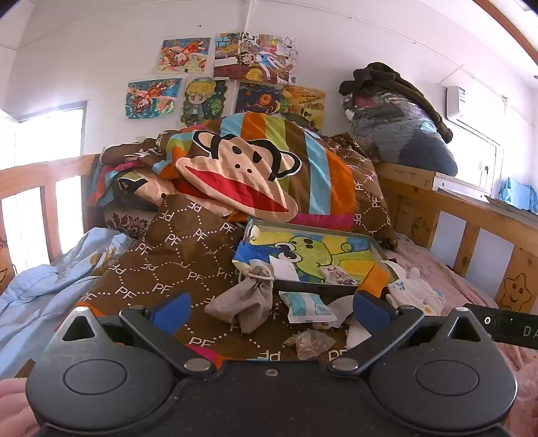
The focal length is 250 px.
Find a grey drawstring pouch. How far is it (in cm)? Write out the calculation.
Pixel: (247, 297)
Edge pixels: (234, 286), (266, 318)
Size in pixels = sqrt((266 - 234)^2 + (318 - 286)^2) = 45 px
Real size: about 7.1 cm
Depth = focal length * real size / size in pixels = 250 * 7.1 / 45 = 39.4 cm
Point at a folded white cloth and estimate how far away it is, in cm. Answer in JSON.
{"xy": [415, 295], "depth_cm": 42.0}
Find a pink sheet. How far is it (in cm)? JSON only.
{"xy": [436, 269], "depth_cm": 58.7}
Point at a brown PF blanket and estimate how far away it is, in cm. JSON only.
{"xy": [175, 269], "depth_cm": 46.8}
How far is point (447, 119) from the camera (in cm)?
137.7
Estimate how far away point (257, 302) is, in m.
0.36
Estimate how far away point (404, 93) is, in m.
1.04
